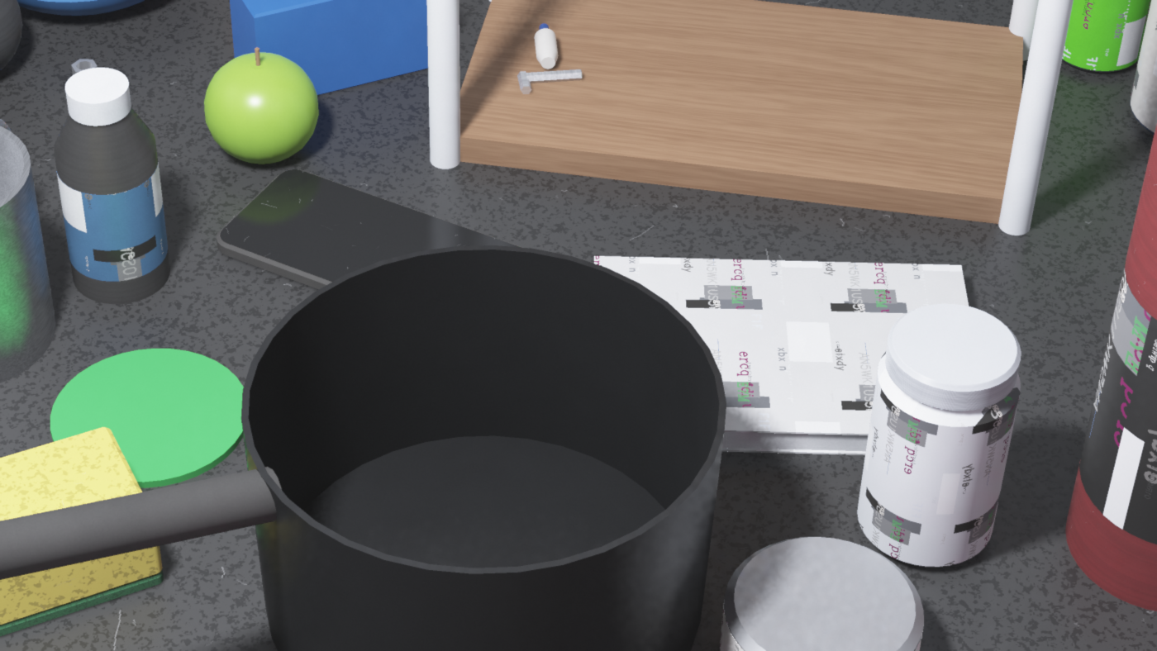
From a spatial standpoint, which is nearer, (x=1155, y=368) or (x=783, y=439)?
(x=1155, y=368)

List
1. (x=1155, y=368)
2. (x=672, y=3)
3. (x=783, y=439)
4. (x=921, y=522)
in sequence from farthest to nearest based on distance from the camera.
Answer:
(x=672, y=3), (x=783, y=439), (x=921, y=522), (x=1155, y=368)

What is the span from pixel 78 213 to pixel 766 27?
1.405 ft

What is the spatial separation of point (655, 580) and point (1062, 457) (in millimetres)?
269

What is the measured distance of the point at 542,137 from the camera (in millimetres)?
1276

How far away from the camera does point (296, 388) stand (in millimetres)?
1030

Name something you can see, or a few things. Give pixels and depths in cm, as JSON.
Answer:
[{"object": "pot", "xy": [455, 464], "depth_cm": 109.9}, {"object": "coaster", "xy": [156, 411], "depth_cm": 112.1}]

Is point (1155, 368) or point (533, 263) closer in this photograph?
point (1155, 368)

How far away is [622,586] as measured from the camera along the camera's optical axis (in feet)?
3.042

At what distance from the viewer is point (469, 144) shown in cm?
127.7

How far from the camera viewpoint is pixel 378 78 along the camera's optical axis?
133.9 cm

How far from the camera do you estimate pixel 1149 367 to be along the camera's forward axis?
38.23 inches

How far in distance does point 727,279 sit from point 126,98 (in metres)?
0.311

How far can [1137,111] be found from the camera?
1.321m

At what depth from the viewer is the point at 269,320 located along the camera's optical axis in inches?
46.47

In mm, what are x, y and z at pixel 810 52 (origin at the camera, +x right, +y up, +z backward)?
(133, 156, -1345)

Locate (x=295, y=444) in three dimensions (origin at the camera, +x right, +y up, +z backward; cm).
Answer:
(-12.6, -5.3, -104.5)

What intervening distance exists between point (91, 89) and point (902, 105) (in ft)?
1.480
